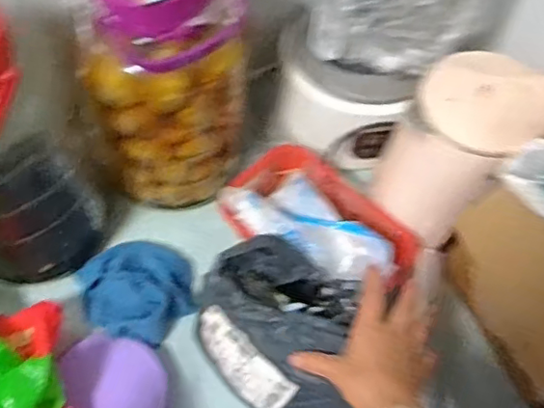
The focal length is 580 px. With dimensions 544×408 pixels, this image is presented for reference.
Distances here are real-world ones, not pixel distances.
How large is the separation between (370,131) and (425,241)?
15.2cm

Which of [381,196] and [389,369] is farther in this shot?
[381,196]

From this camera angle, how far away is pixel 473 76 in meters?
0.641

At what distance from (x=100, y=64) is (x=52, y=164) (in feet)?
0.380

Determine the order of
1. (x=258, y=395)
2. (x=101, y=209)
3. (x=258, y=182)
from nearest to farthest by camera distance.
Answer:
(x=258, y=395) → (x=101, y=209) → (x=258, y=182)

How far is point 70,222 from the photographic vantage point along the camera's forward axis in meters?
0.664

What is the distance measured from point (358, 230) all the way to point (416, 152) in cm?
10.6

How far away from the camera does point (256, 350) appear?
0.613 meters

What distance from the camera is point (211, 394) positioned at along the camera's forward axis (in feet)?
2.339

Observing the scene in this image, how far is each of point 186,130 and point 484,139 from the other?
1.004 feet

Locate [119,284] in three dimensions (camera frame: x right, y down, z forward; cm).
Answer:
(-19.6, 10.2, 71.7)

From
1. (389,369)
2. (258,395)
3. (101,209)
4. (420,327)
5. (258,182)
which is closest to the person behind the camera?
(389,369)

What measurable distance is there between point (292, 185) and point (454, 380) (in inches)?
12.12

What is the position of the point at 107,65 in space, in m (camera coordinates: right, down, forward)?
(-0.169, -0.142, 0.586)

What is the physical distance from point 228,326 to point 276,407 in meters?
0.104

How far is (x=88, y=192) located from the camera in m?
0.657

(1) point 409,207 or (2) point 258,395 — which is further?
(1) point 409,207

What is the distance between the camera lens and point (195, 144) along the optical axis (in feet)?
2.276

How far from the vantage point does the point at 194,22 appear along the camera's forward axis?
0.582 meters

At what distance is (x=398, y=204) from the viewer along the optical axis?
29.62 inches

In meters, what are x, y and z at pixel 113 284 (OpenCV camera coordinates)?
(-0.205, 0.103, 0.723)

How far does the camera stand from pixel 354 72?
2.395 feet

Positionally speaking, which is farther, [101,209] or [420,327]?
[101,209]
